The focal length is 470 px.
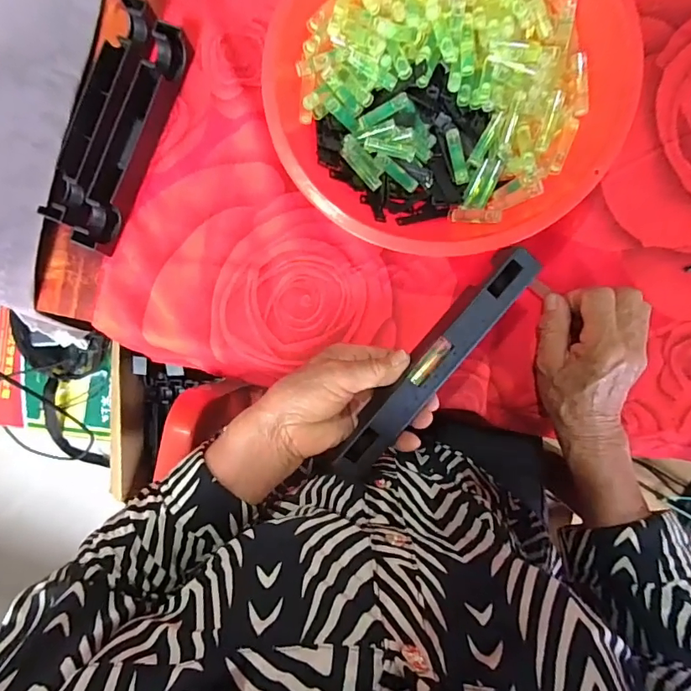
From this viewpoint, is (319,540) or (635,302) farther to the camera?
(635,302)

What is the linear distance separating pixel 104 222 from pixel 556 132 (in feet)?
1.21

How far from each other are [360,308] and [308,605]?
24.6 centimetres

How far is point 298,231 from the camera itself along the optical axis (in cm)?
40.9

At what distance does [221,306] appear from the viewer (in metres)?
0.41

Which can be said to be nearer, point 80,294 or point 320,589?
point 320,589

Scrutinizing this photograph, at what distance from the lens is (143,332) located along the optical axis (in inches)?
16.22

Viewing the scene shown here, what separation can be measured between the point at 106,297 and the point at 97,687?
0.31 metres

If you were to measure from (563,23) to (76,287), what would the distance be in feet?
1.45

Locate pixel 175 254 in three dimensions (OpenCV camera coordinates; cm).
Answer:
(-15.1, -7.9, 41.2)

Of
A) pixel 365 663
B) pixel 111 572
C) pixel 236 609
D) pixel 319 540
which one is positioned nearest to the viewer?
pixel 365 663

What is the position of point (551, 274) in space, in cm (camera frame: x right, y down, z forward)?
(17.3, -5.9, 41.1)

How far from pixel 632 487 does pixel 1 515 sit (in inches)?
52.04

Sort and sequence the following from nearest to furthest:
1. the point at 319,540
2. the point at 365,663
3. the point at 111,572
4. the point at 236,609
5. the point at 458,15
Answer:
1. the point at 365,663
2. the point at 236,609
3. the point at 319,540
4. the point at 111,572
5. the point at 458,15

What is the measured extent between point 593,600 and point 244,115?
1.602 feet

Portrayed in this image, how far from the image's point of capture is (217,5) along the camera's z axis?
0.42 m

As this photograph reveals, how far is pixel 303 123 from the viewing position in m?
0.37

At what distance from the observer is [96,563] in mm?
313

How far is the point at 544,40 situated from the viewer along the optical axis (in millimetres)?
364

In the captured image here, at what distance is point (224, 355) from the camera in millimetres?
410

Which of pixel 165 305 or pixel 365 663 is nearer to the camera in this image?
pixel 365 663

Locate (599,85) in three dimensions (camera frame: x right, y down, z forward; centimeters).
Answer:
(18.0, -18.4, 35.5)

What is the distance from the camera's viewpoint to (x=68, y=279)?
41.7 centimetres
